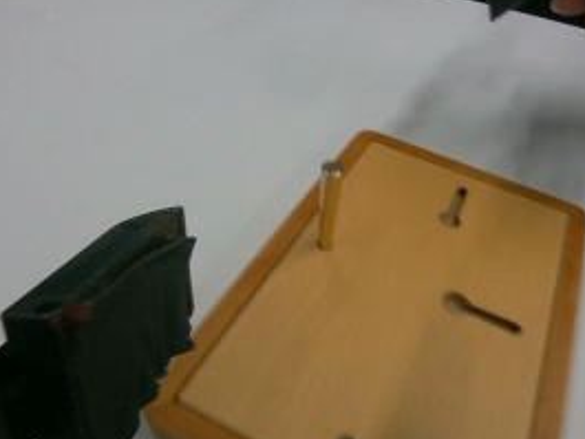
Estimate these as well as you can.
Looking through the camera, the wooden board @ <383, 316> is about 17 centimetres away.
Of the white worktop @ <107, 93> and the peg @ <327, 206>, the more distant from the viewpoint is the white worktop.
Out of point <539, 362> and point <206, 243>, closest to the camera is point <539, 362>.
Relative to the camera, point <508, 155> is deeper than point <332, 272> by 9 centimetres.
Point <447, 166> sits 23 centimetres from the camera.
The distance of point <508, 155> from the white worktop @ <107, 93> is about 25 centimetres.
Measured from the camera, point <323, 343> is 16 centimetres away.
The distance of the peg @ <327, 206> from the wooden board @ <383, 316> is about 4 centimetres.
